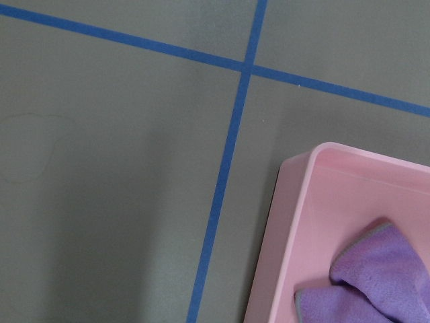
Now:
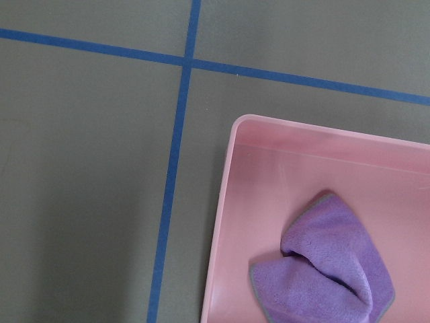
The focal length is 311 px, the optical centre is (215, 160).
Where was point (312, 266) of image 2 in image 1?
[369, 302]
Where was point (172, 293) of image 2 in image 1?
[211, 312]
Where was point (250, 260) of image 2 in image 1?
[295, 285]
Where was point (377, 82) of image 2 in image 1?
out of view
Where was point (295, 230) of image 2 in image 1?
[350, 260]
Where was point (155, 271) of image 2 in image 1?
[196, 288]
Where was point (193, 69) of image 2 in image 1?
[252, 76]
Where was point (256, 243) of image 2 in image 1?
[304, 268]
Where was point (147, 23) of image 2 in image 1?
[207, 22]
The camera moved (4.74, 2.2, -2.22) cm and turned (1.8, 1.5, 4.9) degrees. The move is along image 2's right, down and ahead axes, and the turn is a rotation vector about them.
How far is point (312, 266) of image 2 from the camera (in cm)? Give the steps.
Match in image 1: (369, 302)
Lens distortion: small
Without the rotation = (369, 302) rotated by (-1.8, -1.5, -4.9) degrees = (373, 299)
Shift in x = 373 - 312 = 61 px
Pixels from centre = 373 - 215 = 158 px
Depth = (focal length * move right - pixels from centre * move ahead) / shift = (311 * 4.74 - 158 * (-2.22)) / 61 = (1474.14 - (-350.76)) / 61 = 1824.9 / 61 = 29.9 cm
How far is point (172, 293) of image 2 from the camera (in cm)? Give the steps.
Match in image 1: (211, 312)
Lens distortion: small
Without the rotation = (211, 312) rotated by (-1.8, -1.5, -4.9) degrees = (216, 324)
Shift in x = 216 - 172 = 44 px
Pixels from centre = 216 - 215 = 1 px
Depth = (focal length * move right - pixels from centre * move ahead) / shift = (311 * 4.74 - 1 * (-2.22)) / 44 = (1474.14 - (-2.22)) / 44 = 1476.36 / 44 = 33.6 cm
